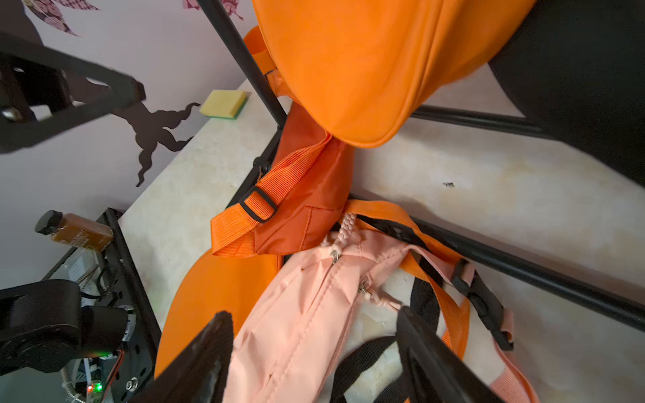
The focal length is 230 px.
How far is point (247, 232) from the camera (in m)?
0.283
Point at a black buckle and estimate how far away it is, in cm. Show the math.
Pixel: (256, 189)
Edges: (249, 215), (268, 196)
Apparent size = sqrt((268 - 249)^2 + (215 - 196)^2) = 27 px
Real size ≈ 3.1 cm
Distance = focal length * real size / apparent size = 230 * 3.1 / 27 = 26.4 cm
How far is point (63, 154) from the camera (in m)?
0.461
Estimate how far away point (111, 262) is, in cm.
45.2
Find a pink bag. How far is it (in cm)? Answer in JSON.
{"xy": [294, 332], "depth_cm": 21.2}
